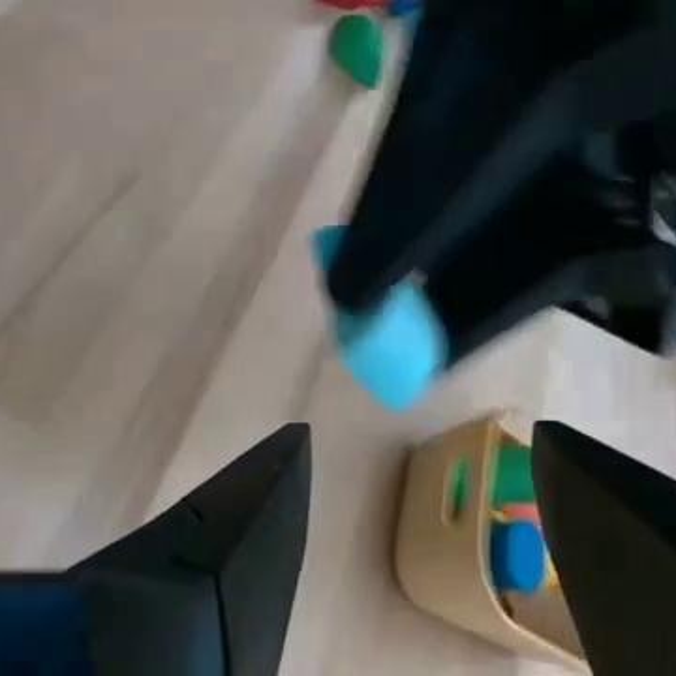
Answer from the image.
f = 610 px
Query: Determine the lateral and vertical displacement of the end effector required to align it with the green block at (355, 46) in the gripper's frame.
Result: 0.5 inches left and 3.7 inches up
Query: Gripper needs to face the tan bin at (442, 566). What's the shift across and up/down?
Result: 1.0 inches right and 4.9 inches down
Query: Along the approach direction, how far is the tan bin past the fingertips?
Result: 4.4 inches
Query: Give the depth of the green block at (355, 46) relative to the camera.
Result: 14.5 inches
